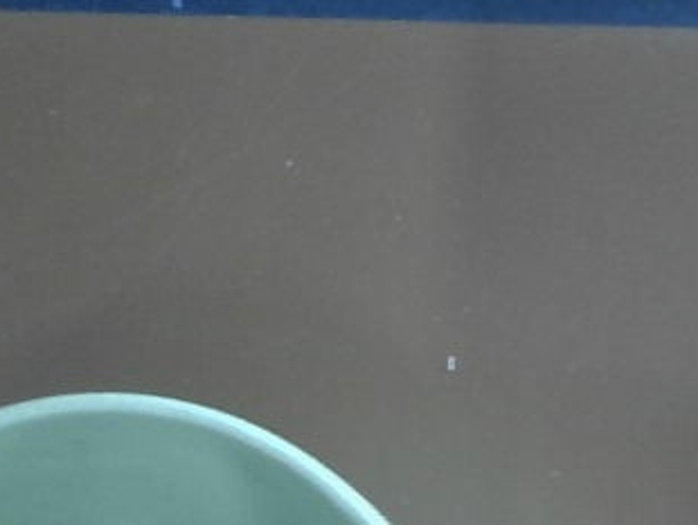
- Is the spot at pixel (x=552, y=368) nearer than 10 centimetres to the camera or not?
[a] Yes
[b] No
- b
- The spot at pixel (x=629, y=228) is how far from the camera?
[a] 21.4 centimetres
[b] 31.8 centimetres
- a
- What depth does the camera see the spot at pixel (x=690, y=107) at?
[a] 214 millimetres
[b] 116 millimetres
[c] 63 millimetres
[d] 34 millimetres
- a
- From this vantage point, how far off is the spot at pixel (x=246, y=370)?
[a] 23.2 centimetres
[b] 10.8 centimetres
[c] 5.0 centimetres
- a
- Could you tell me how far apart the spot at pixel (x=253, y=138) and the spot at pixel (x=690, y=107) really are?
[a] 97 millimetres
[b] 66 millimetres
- a
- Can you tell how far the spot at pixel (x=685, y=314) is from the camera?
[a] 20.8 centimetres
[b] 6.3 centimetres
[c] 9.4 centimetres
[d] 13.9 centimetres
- a
